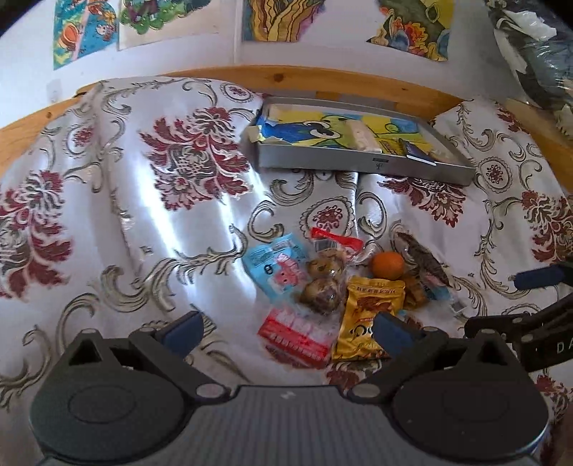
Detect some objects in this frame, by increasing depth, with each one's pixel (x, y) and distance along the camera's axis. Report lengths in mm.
red snack package: [293, 334], 216 mm
brown wrapped pastry: [322, 295], 231 mm
brown wrapped pastry: [322, 266], 254 mm
clear plastic snack bag: [426, 281], 260 mm
yellow snack bag: [367, 297], 264 mm
blue snack bag: [278, 267], 269 mm
orange fruit: [390, 265], 279 mm
gray tray: [461, 171], 350 mm
colorful drawing: [297, 127], 463 mm

